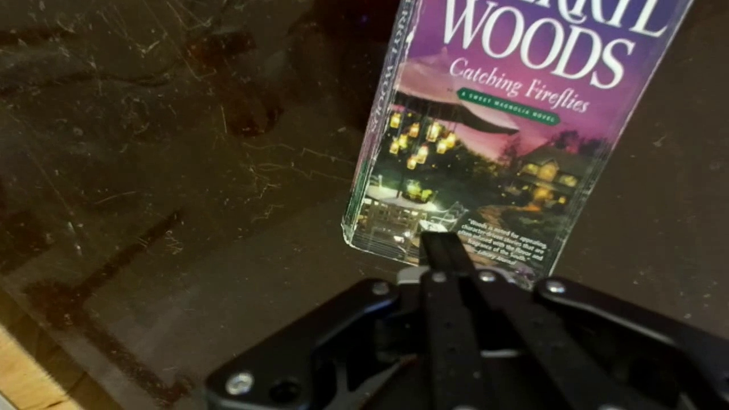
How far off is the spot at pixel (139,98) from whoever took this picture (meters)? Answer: Looks like 0.228 m.
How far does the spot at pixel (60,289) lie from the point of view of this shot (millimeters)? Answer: It's roughly 290 mm from the lens.
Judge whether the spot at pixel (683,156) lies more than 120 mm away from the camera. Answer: Yes
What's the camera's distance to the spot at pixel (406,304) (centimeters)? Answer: The spot at pixel (406,304) sits about 12.3 cm away.
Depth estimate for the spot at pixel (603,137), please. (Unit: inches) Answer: About 7.3 in.
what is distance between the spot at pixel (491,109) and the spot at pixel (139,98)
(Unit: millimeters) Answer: It comes to 185 mm.
